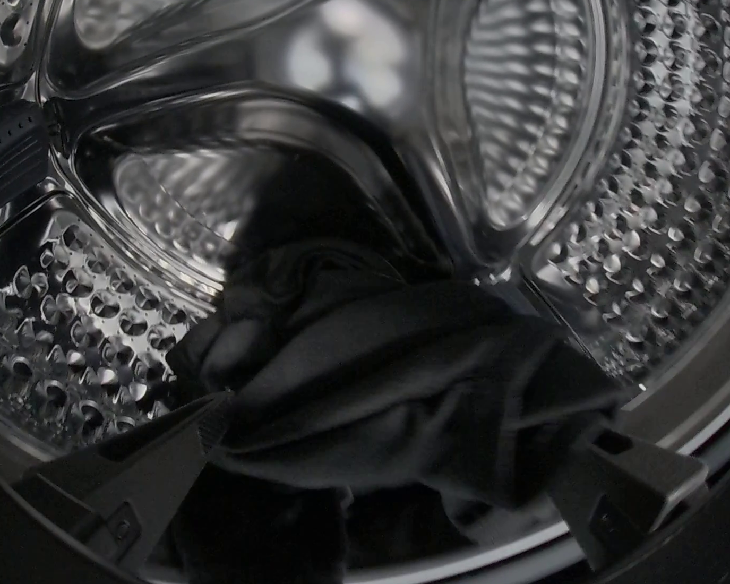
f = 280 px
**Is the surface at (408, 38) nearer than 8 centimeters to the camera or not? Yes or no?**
no

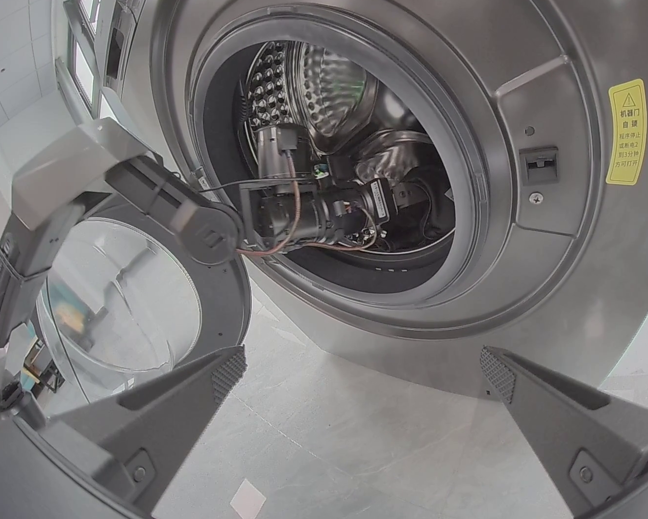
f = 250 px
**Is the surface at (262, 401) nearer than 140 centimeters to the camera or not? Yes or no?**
yes

